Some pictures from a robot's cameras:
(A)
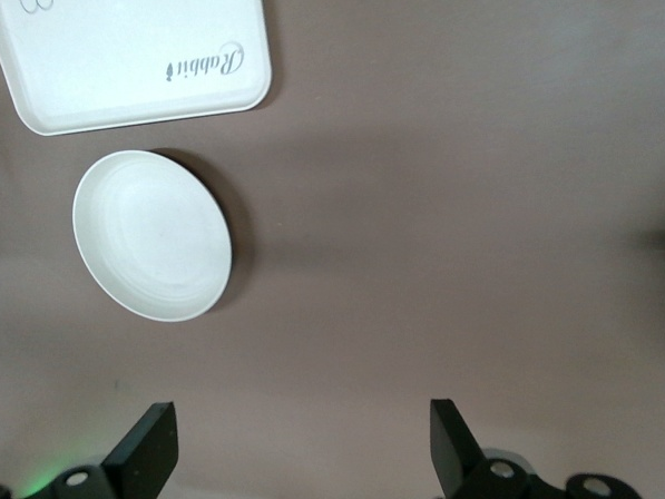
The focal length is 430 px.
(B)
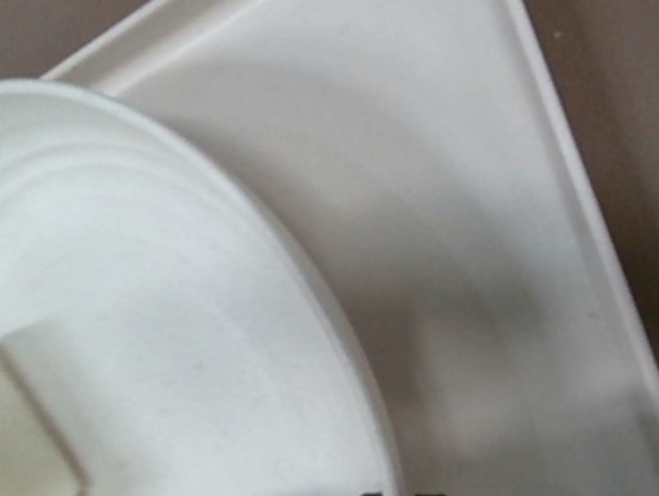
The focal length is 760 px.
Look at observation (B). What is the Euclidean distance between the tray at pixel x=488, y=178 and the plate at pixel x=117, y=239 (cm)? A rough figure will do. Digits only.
9
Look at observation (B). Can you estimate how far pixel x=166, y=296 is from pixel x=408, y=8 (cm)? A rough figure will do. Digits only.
9
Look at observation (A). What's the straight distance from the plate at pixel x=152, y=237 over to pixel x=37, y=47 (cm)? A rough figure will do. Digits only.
23
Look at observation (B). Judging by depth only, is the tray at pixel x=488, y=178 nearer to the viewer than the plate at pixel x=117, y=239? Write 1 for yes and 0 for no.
1
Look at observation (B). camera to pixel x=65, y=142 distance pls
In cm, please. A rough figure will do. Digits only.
19
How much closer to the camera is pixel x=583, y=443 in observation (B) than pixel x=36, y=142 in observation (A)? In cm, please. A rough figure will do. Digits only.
34
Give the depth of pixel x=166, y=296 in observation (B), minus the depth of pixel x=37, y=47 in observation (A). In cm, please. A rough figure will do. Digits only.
-26
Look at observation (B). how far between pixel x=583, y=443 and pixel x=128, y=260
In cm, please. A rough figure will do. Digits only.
12
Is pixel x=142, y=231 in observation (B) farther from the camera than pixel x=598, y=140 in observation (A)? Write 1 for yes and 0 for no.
0
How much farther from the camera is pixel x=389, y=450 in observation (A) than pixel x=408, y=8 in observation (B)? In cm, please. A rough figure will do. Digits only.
34
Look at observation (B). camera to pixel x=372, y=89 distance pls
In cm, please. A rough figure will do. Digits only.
18
